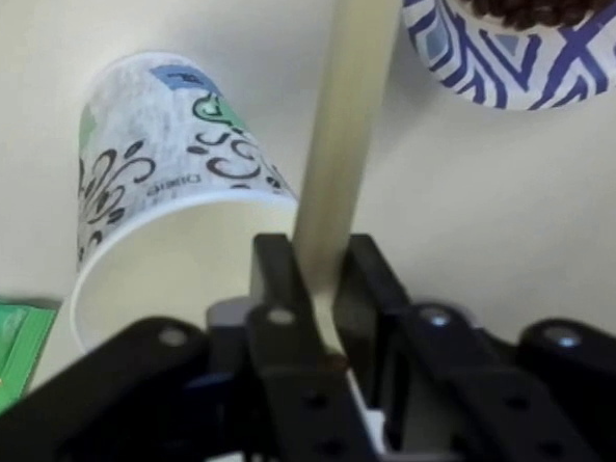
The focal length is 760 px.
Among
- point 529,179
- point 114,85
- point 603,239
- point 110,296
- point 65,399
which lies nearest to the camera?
point 65,399

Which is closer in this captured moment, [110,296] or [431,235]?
[110,296]

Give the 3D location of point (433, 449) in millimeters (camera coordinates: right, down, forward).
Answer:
(17, 31, 115)

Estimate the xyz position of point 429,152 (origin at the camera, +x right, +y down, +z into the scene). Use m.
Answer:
(0.058, -0.039, 0.388)

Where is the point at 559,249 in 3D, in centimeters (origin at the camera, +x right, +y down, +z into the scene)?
(14.2, 1.1, 47.4)

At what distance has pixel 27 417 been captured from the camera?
9.6 cm

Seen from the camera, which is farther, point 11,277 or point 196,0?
point 11,277

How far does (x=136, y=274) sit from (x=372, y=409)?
116 millimetres

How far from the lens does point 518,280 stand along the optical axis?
0.483m

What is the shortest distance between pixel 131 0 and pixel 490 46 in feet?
0.496

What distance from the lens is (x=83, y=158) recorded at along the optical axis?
0.884 feet

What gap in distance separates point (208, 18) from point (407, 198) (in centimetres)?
15.5

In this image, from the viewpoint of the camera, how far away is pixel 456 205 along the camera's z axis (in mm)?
421

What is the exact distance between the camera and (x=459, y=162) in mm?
401

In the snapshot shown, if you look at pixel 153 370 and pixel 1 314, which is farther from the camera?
pixel 1 314

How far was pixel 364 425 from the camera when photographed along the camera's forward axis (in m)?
0.096

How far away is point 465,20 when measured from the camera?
331 mm

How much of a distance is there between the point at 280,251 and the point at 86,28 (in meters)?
0.170

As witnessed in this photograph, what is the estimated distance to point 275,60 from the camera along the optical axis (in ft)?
1.062

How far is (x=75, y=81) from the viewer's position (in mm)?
298

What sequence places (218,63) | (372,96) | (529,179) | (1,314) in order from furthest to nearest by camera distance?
(529,179) → (1,314) → (218,63) → (372,96)

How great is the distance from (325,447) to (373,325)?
0.053 meters

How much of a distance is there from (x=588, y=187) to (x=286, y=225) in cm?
26.5
